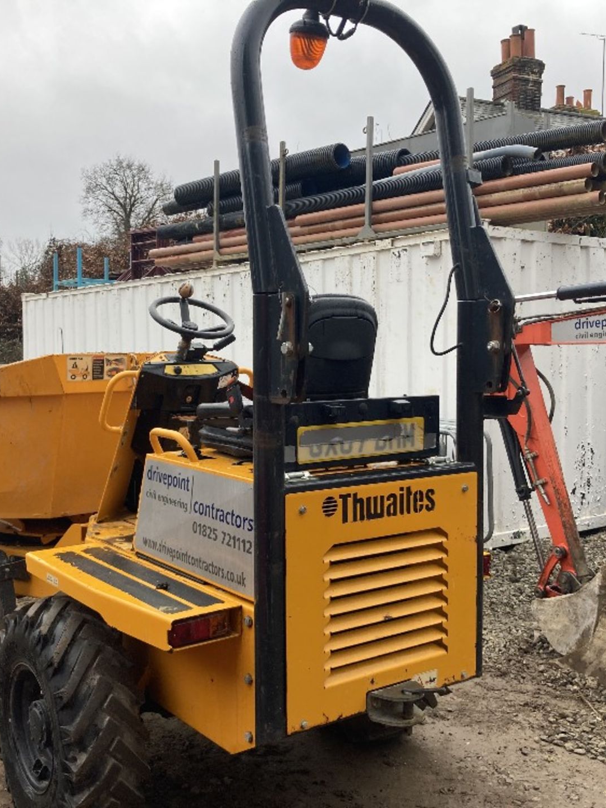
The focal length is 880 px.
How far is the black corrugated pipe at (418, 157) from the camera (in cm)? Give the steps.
Endpoints: (399, 161), (438, 154)
Physical size ≈ 38.8 cm
Size in pixels = √((438 − 399)² + (161 − 154)²) = 40 px
Depth = focal length × physical size ÷ size in pixels = 880 × 38.8 ÷ 40 = 853.6 cm
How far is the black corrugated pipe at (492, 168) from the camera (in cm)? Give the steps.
Endpoints: (473, 168), (511, 161)
Physical size ≈ 30.9 cm
Size in pixels = √((511 − 473)² + (168 − 161)²) = 39 px
Depth = focal length × physical size ÷ size in pixels = 880 × 30.9 ÷ 39 = 697.2 cm
